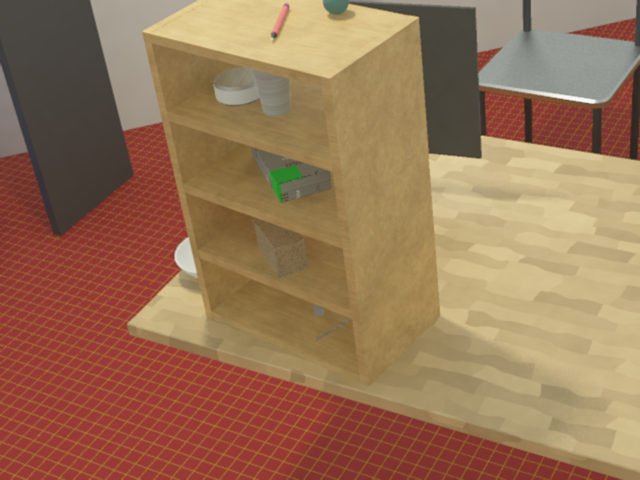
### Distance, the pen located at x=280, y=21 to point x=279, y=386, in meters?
1.54m

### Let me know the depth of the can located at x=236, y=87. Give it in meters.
1.85m

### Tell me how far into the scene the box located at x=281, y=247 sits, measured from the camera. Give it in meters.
1.92m

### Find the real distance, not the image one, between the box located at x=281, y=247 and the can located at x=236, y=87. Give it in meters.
0.29m

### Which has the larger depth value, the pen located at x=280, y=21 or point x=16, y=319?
point x=16, y=319

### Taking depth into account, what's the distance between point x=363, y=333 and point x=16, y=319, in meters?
1.94m

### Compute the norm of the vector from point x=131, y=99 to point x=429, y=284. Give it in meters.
2.67m

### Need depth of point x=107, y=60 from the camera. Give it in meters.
4.30m

